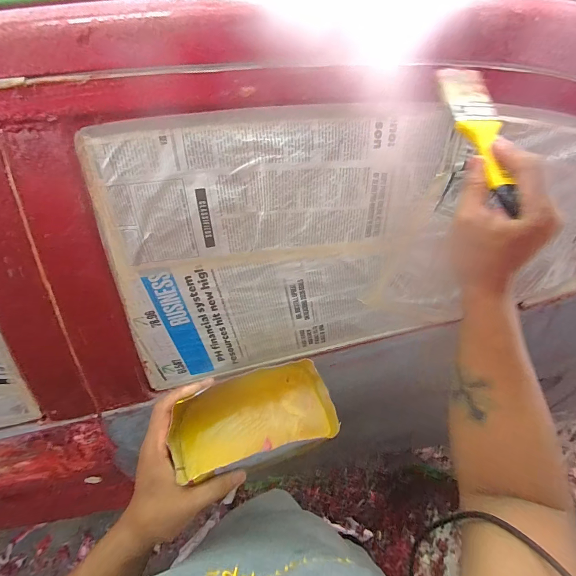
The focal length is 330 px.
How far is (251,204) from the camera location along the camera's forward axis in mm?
386

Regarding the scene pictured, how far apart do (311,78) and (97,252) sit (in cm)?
30.6

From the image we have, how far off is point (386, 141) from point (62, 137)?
1.119 feet

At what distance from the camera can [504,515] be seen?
32.0 centimetres

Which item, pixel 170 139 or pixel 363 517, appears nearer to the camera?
pixel 170 139

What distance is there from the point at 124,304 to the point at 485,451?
0.448 meters

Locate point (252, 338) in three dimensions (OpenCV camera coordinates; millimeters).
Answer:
(-53, 76, 500)

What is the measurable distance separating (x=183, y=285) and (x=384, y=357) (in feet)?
1.152

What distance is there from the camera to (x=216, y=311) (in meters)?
0.459

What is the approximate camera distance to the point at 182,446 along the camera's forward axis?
0.392 m

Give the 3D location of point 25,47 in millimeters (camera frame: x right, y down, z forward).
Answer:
(-233, -214, 295)

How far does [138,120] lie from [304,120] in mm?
171

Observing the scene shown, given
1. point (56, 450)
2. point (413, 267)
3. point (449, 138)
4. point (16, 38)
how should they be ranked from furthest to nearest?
point (56, 450)
point (413, 267)
point (449, 138)
point (16, 38)

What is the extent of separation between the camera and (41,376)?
1.547ft

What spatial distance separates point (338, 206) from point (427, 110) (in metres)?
0.140

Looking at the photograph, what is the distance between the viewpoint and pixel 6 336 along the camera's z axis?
1.398 ft

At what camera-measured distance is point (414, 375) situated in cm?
55.8

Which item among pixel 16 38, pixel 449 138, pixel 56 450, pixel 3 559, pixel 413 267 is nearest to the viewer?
pixel 16 38

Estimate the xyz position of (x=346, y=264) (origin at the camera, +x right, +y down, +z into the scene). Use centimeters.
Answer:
(8.0, -3.2, 45.3)

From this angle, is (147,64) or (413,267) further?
(413,267)

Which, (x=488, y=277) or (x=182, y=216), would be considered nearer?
(x=488, y=277)

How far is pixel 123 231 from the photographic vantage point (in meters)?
0.378

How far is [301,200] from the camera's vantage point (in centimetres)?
39.4
